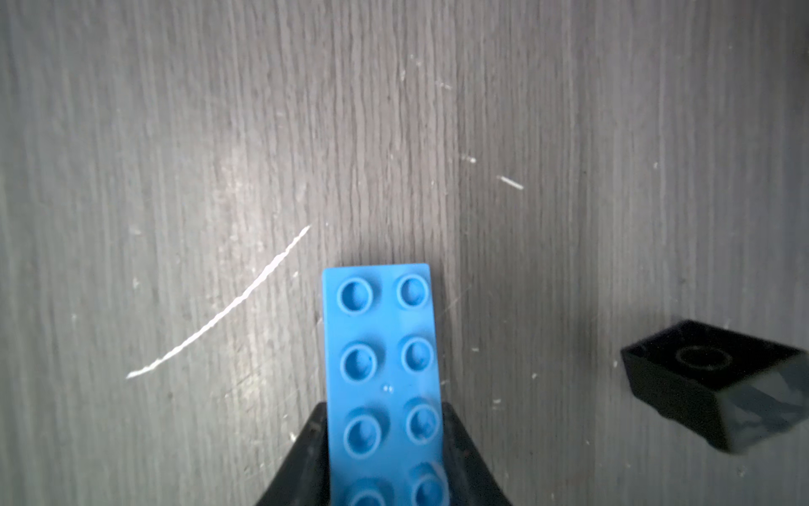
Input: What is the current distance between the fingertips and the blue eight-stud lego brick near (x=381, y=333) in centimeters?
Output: 3.5
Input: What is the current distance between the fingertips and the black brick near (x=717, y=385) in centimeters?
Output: 10.1
